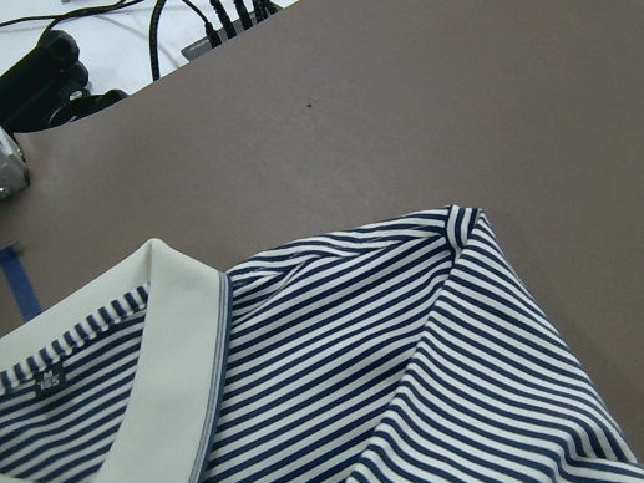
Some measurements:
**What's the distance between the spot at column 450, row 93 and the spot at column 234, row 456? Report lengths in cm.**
22.5 cm.

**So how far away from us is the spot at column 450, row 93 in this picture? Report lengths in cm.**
33.1 cm.

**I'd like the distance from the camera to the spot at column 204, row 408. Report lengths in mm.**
255 mm.

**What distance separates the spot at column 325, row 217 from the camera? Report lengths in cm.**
30.2 cm.

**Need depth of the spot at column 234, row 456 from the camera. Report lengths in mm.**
247 mm.

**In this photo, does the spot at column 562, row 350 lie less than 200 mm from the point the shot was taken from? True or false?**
False.

